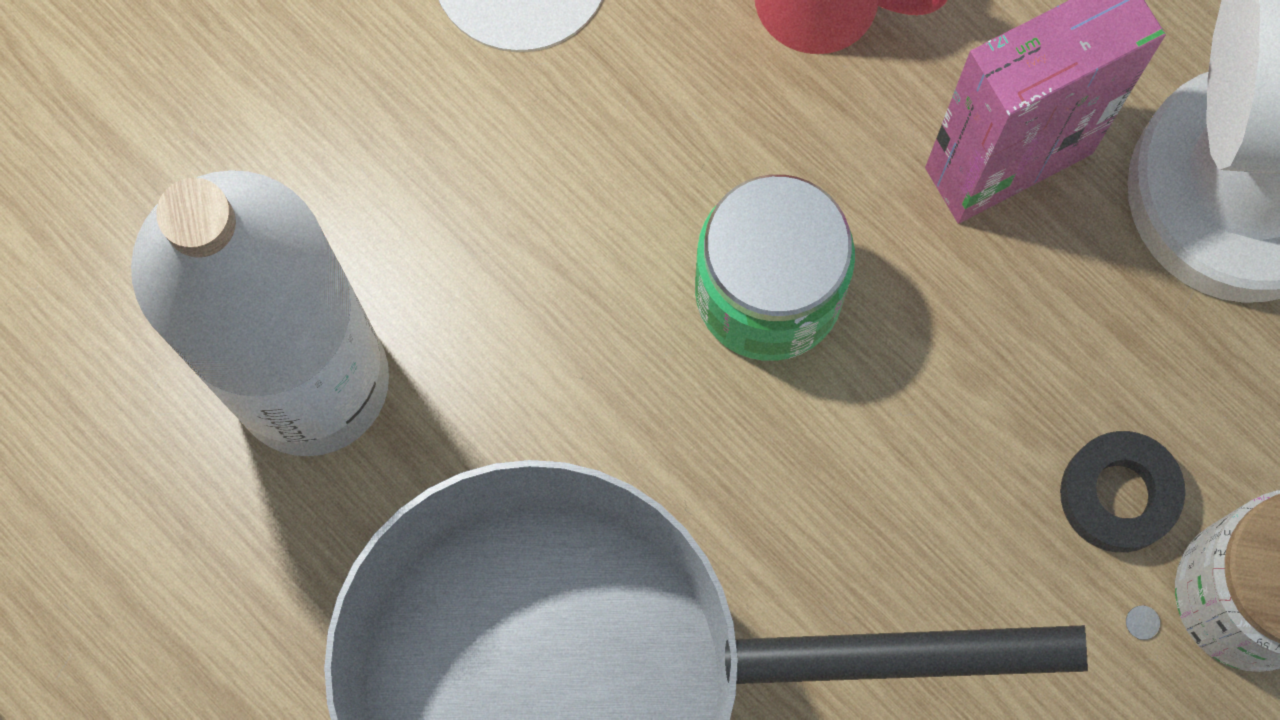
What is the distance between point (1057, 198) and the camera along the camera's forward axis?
1215mm

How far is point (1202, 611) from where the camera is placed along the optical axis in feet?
3.642

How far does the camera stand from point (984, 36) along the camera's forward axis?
48.71 inches

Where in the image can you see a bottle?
(261, 310)

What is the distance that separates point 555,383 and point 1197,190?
0.366 meters

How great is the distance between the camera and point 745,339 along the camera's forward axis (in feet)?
3.781

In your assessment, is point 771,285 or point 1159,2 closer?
point 771,285

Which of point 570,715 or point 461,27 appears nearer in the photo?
point 570,715

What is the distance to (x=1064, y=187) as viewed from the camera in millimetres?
1216

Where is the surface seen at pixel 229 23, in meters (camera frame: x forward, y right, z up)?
(1.242, -0.237, 0.194)

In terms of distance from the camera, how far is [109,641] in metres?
1.161

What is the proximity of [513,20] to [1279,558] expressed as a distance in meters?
0.517

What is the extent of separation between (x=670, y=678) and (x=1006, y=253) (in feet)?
0.995

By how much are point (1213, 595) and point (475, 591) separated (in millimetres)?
385

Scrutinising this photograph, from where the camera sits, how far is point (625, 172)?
1.220 m

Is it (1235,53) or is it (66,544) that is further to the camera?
(66,544)

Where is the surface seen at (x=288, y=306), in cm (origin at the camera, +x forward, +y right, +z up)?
(95.0, -15.5, 2.4)

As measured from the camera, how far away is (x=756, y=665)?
3.414 ft
